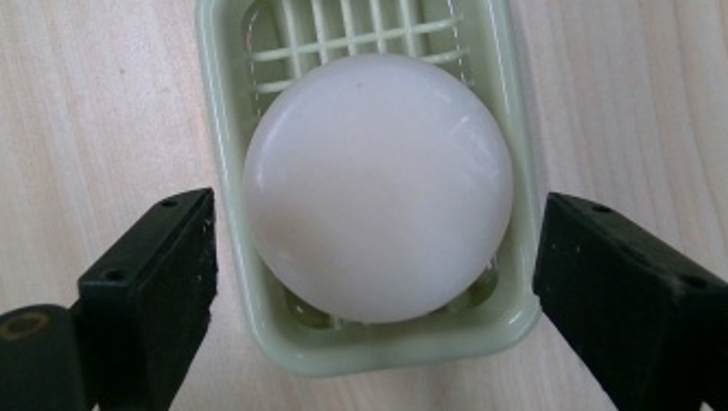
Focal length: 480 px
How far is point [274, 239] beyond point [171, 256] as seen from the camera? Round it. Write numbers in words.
Four centimetres
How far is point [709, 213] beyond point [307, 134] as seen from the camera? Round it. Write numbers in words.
Six centimetres
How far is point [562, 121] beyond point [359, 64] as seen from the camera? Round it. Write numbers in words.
Five centimetres
